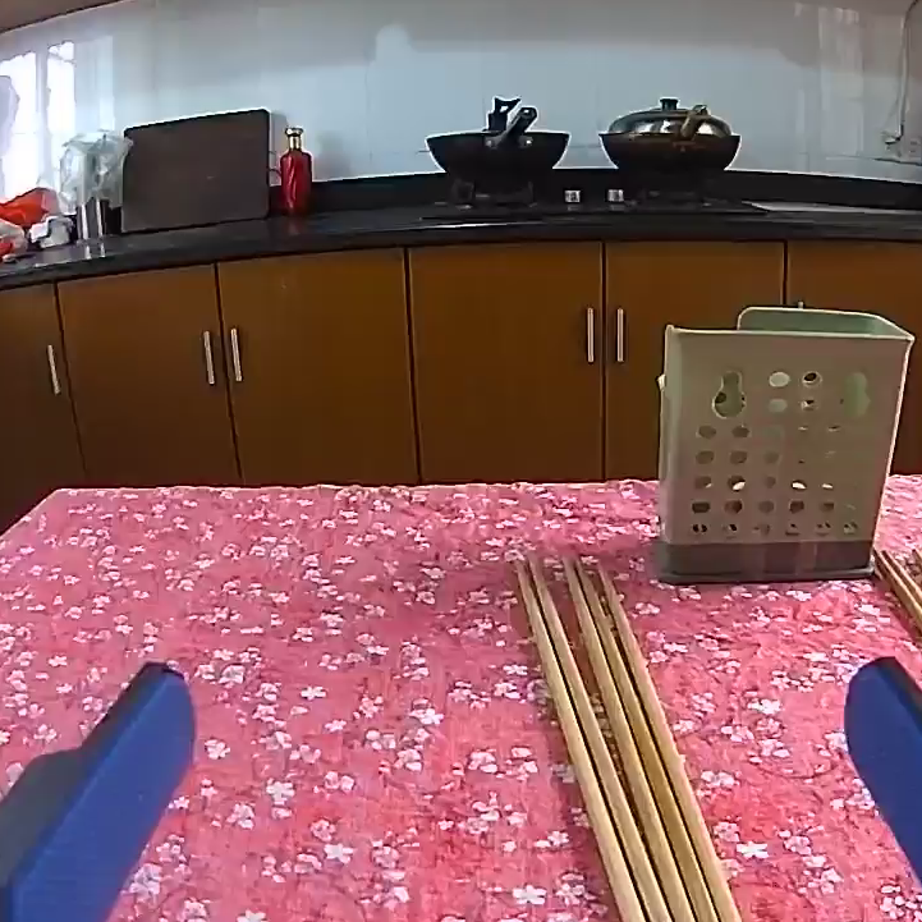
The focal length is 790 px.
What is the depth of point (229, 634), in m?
0.375
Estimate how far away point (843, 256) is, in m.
1.482
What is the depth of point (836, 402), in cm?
38.2
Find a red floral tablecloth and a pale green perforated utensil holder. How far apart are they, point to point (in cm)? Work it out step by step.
Red floral tablecloth: at (335, 645), depth ≈ 36.8 cm
Pale green perforated utensil holder: at (778, 448), depth ≈ 39.3 cm
Difference across the image ≈ 24.3 cm
Depth difference = 39.3 - 36.8 = 2.5 cm
Total distance = √(difference across the image² + depth difference²) = √(24.3² + 2.5²) = 24.4 cm
